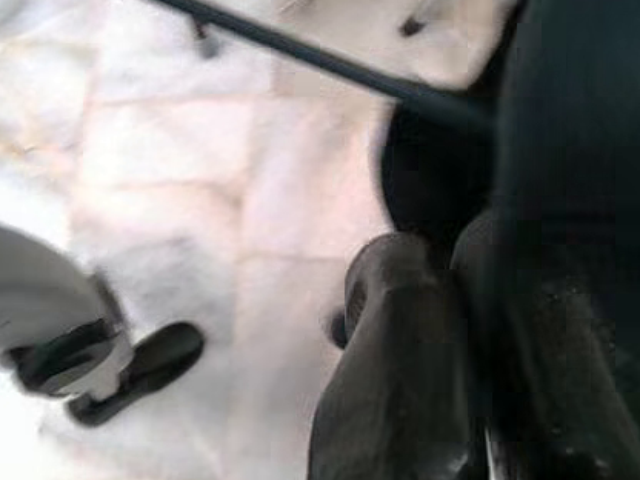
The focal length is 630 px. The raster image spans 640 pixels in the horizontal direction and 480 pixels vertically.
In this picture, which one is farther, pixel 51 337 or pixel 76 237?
pixel 76 237

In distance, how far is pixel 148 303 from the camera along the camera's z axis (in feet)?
2.77

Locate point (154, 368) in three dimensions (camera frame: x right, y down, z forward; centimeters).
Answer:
(-19.8, 15.5, 76.1)

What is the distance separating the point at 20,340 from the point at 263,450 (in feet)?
1.41

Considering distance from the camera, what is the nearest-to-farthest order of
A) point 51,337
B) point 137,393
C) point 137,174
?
point 51,337 < point 137,393 < point 137,174

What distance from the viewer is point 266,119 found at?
0.95 m

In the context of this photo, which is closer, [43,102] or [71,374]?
[71,374]

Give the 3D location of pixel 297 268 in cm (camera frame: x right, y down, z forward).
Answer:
(-3.0, 4.0, 87.6)

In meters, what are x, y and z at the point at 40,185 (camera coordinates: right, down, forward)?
(-0.394, -0.077, 0.917)

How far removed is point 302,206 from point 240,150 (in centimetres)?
12.7

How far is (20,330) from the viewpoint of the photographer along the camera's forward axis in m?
0.41

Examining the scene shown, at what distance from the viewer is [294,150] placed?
3.057 feet

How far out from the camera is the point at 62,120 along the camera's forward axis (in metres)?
0.95

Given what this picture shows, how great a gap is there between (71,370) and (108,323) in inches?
1.71

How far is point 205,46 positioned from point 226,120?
5.11 inches

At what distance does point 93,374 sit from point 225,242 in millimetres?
410

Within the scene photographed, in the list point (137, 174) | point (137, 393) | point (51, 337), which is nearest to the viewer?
point (51, 337)

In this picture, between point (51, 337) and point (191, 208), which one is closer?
point (51, 337)

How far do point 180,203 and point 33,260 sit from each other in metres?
0.49

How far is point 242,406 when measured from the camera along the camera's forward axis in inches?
31.32

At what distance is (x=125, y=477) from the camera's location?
761mm

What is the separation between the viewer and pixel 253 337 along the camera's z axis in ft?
2.77

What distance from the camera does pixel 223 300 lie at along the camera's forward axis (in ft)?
2.82
